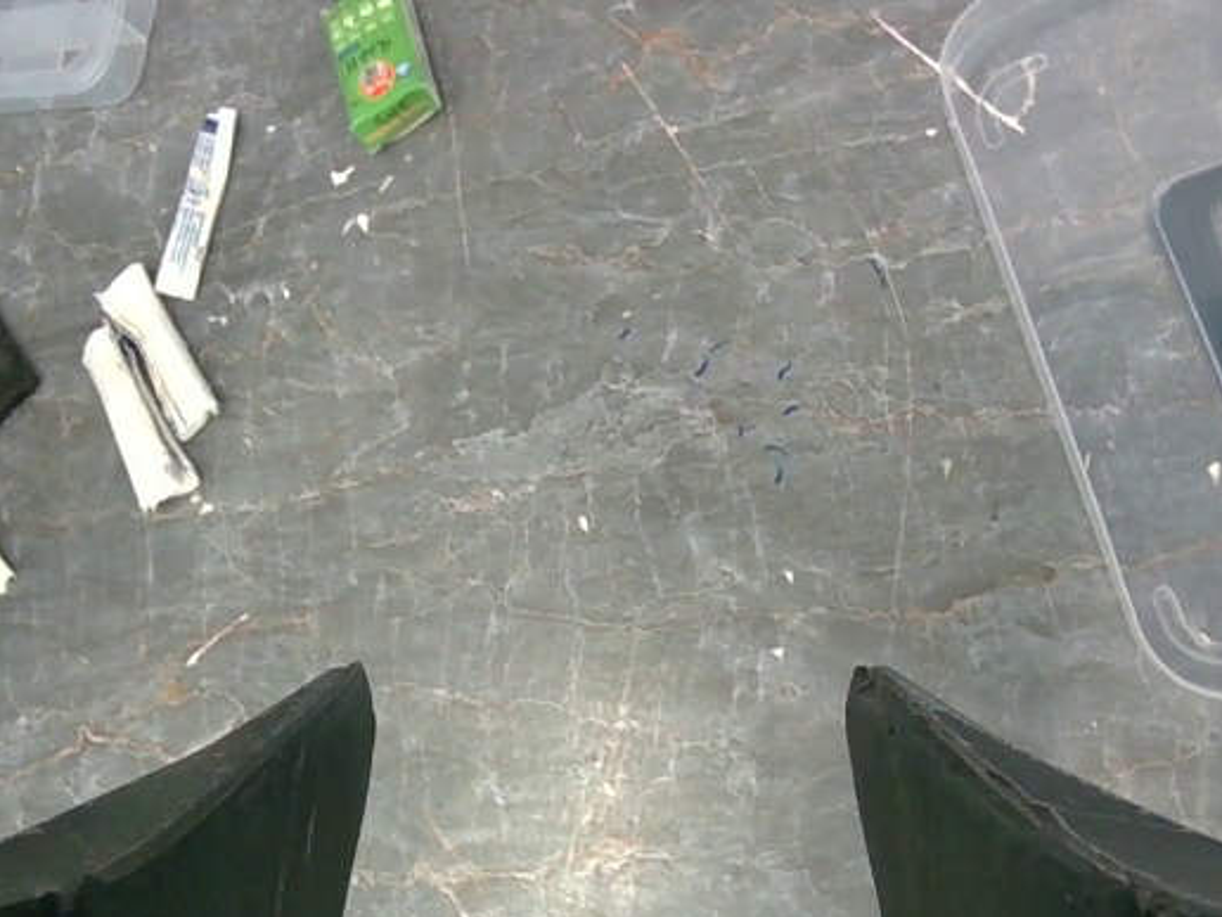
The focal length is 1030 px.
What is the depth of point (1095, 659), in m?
0.289
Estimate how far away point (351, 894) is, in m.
0.357
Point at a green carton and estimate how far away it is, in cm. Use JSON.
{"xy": [396, 65], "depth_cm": 38.3}
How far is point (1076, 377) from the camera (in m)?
0.302
